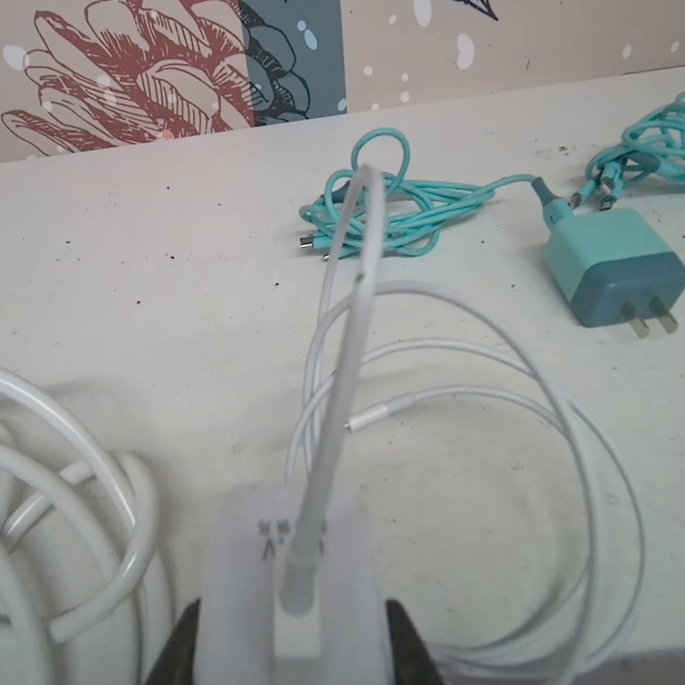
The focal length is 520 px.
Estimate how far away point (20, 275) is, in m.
0.307
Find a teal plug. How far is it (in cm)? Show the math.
Location: (618, 271)
Edge pixels: (580, 321), (620, 208)
Apparent size = √((620 - 580)² + (321 - 208)²) = 120 px
True size ≈ 5.5 cm
Distance from the camera = focal length × true size / apparent size = 520 × 5.5 / 120 = 23.8 cm
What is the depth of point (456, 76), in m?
0.490
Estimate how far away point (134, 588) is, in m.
0.155
